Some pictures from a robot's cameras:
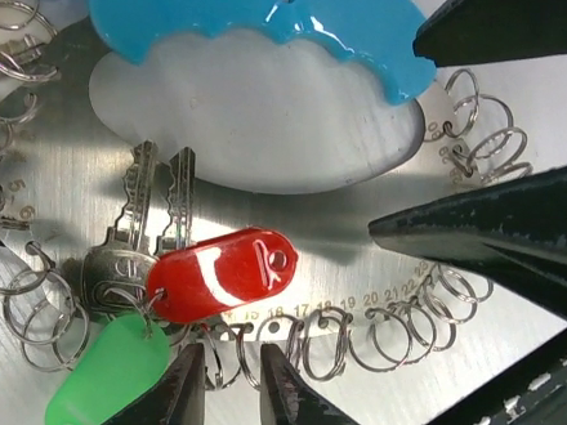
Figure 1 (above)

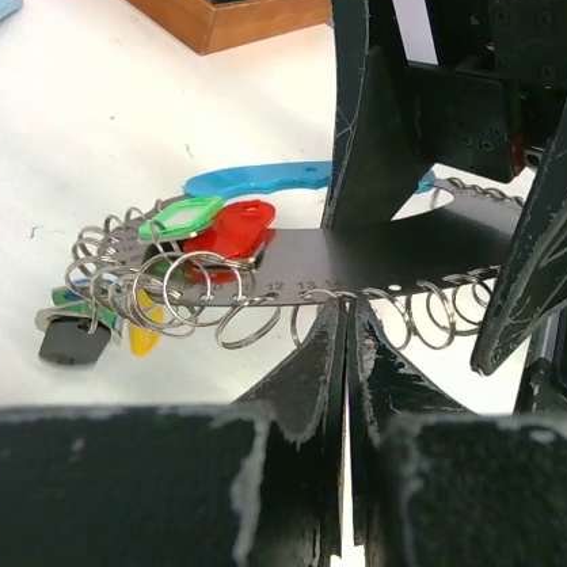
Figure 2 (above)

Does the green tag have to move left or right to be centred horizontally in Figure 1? right
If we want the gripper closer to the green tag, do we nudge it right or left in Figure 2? left
